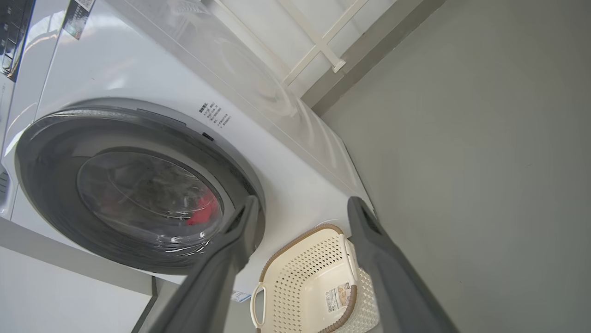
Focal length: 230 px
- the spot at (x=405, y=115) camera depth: 30.1 in
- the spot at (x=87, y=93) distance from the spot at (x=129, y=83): 2.9 in
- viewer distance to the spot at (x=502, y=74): 22.3 in
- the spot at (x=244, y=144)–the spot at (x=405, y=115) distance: 23.7 in
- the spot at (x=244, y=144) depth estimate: 16.7 in
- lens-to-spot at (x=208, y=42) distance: 18.2 in
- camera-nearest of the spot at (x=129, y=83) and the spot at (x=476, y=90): The spot at (x=129, y=83)
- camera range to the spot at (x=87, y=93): 13.7 in
